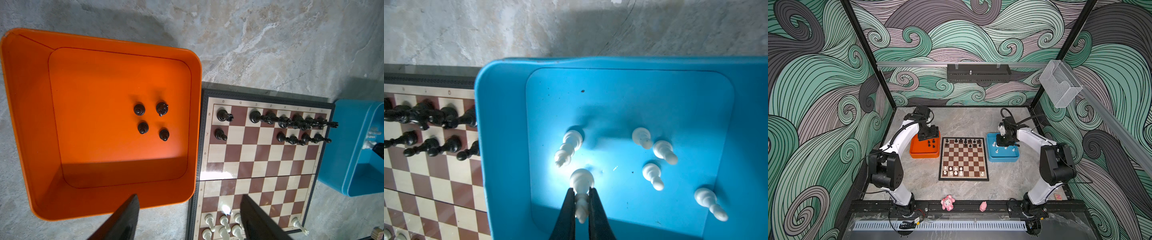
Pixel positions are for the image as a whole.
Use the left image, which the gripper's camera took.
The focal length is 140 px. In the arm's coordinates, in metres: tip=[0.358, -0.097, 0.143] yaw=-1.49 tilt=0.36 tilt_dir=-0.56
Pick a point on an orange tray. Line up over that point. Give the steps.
Orange tray: at (31, 124)
Spot straight below the gripper: (170, 141)
Error right in the picture ~ -0.148 m
Error up in the picture ~ 0.041 m
Picture right, in the arm's axes = (cos(yaw), sin(yaw)) = (cos(-1.49), sin(-1.49)) = (0.081, -0.997)
Picture up, in the arm's axes = (-sin(yaw), cos(yaw)) = (0.997, 0.081)
Move = error right * picture right + error up * picture up = -0.148 * (0.081, -0.997) + 0.041 * (0.997, 0.081) = (0.029, 0.151) m
New position = tip + move = (0.358, -0.097) + (0.029, 0.151) = (0.387, 0.054) m
Length of the move = sqrt(0.029**2 + 0.151**2) = 0.154 m
Already lined up (within 0.02 m)? 0.154 >= 0.02, so no
